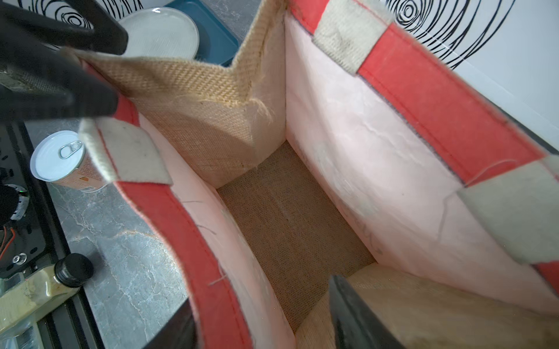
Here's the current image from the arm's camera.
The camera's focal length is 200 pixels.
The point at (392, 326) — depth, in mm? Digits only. 139
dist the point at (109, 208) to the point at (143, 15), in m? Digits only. 0.387
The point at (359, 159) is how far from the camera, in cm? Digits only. 16.9
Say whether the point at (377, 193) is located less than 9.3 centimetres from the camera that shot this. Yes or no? no
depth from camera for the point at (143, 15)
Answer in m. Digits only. 0.422
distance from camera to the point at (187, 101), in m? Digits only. 0.137
